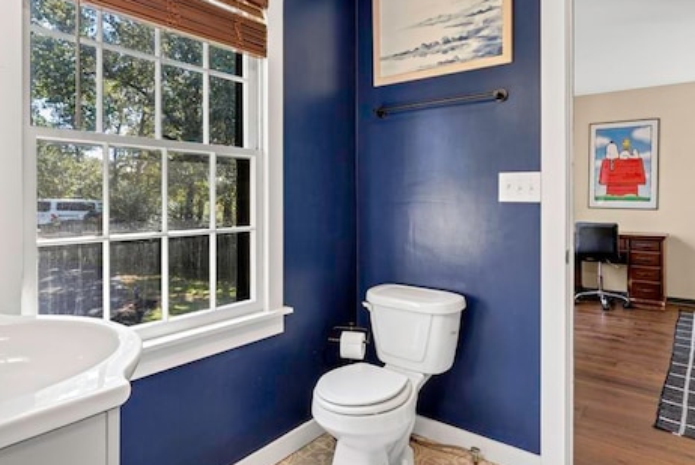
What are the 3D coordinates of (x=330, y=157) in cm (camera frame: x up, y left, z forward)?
(38, 9, 230)

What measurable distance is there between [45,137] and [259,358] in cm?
114

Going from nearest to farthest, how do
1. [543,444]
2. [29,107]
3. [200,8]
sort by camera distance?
1. [29,107]
2. [200,8]
3. [543,444]

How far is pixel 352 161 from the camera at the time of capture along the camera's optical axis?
2440mm

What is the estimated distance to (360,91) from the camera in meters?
2.42

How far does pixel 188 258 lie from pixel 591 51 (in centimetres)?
386

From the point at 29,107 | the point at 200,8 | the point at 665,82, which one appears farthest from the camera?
the point at 665,82

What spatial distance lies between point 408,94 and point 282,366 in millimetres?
1408

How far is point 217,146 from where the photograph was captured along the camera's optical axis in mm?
1806

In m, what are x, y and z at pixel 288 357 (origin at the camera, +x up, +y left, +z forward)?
(-0.56, 0.27, 2.10)

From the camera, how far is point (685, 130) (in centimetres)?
491

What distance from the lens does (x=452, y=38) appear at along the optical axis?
6.88 ft

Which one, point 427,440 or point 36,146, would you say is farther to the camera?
point 427,440

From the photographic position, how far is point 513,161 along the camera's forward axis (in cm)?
198

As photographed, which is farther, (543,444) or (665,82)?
(665,82)

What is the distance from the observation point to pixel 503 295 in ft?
6.72

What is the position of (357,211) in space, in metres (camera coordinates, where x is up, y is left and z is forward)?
(0.11, -0.05, 2.48)

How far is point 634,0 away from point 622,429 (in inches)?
102

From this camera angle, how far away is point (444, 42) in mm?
2118

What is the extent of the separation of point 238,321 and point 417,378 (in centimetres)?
79

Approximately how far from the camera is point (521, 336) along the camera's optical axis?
2007 mm

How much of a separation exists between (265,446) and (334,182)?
123cm

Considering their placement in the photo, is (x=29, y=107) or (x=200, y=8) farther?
(x=200, y=8)
